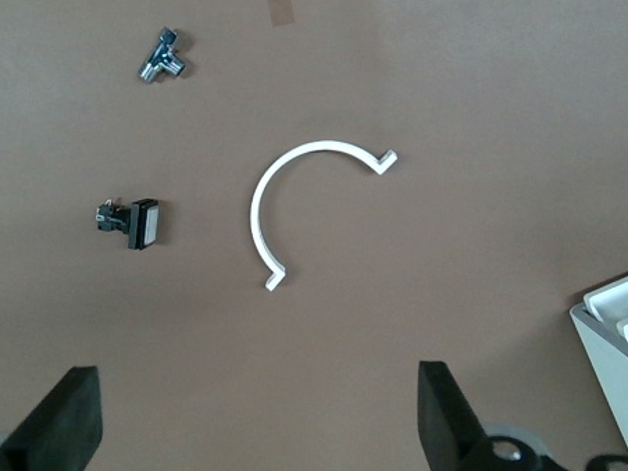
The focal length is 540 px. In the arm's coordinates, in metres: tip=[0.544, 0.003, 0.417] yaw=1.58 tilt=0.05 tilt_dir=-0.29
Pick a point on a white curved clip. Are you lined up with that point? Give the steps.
White curved clip: at (327, 145)
Where the gripper would land: (293, 174)
Gap right in the image: about 0.036 m
Gap up in the image: about 0.032 m
Image right, in the arm's axes = (cos(yaw), sin(yaw)) = (cos(1.58), sin(1.58)) = (-0.009, 1.000)
Image up, in the arm's axes = (-sin(yaw), cos(yaw)) = (-1.000, -0.009)
Move = gap right * image right + gap up * image up = 0.036 * (-0.009, 1.000) + 0.032 * (-1.000, -0.009) = (-0.032, 0.036) m
Target = tip + move = (0.544, 0.003) + (-0.032, 0.036) = (0.512, 0.039) m
Length of the move = sqrt((-0.032)^2 + 0.036^2) = 0.048 m
Lined up (within 0.02 m)? 0.048 >= 0.02, so no
